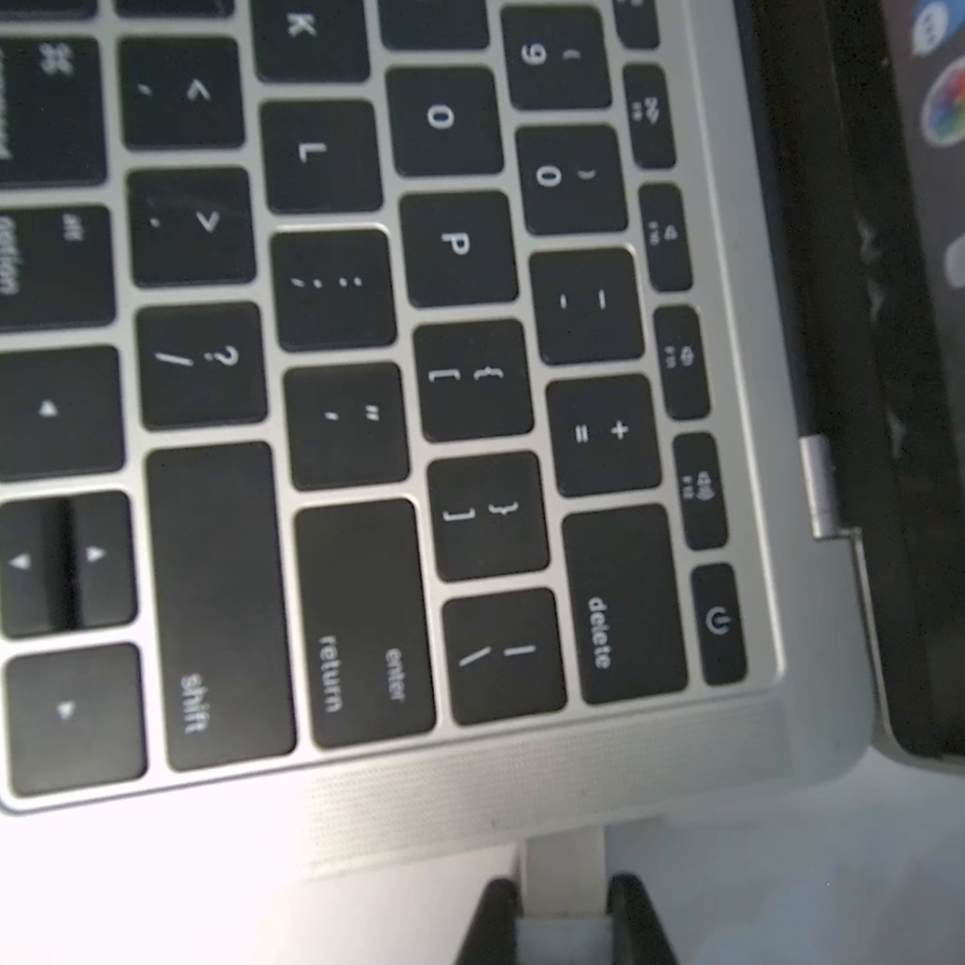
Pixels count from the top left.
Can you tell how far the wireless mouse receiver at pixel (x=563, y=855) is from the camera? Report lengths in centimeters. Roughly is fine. 9 cm
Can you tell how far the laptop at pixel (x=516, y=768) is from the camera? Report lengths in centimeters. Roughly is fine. 9 cm
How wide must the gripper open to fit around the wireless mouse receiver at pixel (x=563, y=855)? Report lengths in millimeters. 13 mm
